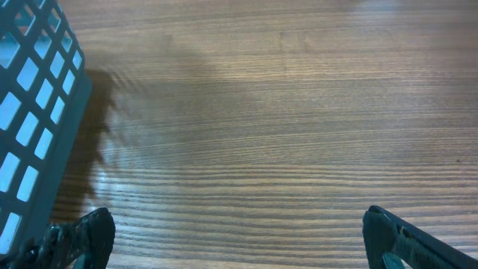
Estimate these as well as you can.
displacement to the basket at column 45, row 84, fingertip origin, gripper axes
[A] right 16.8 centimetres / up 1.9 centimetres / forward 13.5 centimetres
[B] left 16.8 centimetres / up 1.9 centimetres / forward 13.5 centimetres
B

